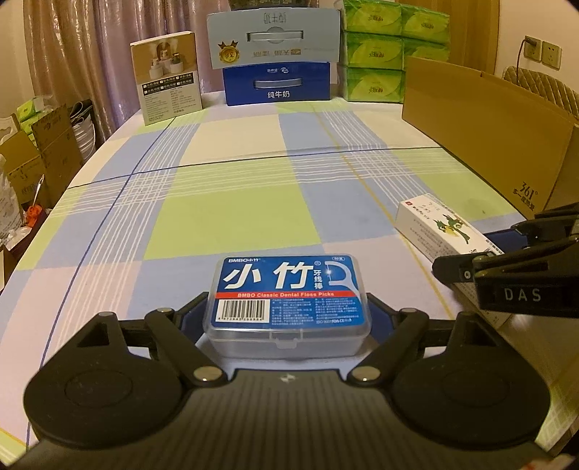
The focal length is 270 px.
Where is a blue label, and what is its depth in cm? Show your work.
Pixel: (262, 293)
Opposite edges: (215, 294), (359, 291)
Size in the image = √((359 − 215)² + (294 − 291)²) = 144 px
Physical size ≈ 7.4 cm
Distance = focal length × physical size ÷ size in the image = 270 × 7.4 ÷ 144 = 13.9 cm
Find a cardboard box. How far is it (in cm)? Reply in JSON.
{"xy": [163, 61], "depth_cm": 42.3}
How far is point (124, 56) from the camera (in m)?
1.089
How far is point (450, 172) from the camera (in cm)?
30.7
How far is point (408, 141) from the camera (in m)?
0.381
